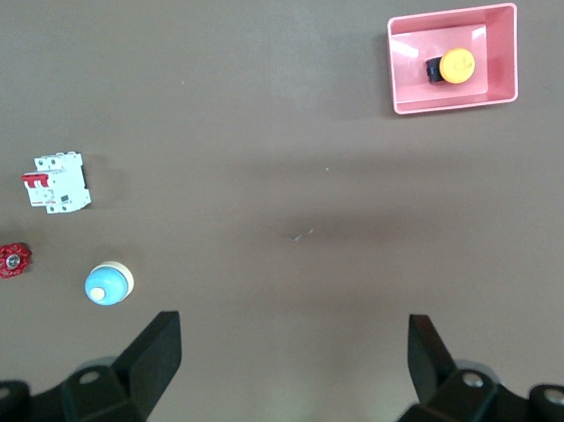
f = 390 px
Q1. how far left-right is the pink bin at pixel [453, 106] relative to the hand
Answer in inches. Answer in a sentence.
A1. I'd say 6.5 in right.

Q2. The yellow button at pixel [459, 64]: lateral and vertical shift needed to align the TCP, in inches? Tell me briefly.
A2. Approximately 6.5 in right and 6.3 in up.

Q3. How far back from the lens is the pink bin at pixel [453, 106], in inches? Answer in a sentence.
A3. I'd estimate 18.0 in.

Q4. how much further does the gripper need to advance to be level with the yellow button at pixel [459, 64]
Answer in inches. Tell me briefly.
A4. Around 11.4 in to go.

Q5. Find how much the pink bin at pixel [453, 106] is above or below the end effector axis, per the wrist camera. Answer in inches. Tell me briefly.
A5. Roughly 4.5 in up.

